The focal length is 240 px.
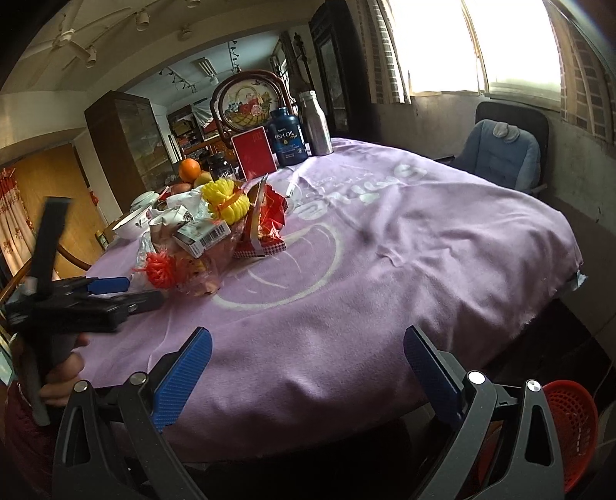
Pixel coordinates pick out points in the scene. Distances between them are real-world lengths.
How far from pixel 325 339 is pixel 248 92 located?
31.79 inches

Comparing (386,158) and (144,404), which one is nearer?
(144,404)

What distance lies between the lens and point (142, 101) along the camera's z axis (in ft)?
6.656

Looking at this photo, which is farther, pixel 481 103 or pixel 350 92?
pixel 350 92

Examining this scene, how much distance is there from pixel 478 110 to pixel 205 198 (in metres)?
1.214

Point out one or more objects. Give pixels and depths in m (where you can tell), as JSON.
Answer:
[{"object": "red mesh basket", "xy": [570, 427]}, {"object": "round table", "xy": [404, 246], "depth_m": 0.224}]

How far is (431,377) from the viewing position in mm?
80

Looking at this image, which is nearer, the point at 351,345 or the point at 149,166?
the point at 351,345

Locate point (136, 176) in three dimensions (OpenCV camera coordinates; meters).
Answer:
(-1.842, -0.914, 1.900)

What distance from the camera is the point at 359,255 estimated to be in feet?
0.773

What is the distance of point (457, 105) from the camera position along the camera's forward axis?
0.857 m

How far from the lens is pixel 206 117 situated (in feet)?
13.471

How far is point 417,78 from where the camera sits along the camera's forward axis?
3.262 ft

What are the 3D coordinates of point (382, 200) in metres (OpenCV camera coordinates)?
(0.103, -0.088, 0.321)

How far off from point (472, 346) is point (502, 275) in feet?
0.219

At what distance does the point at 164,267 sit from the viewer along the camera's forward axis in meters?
0.239

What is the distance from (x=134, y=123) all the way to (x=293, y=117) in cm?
270.4

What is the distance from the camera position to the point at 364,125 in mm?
1689
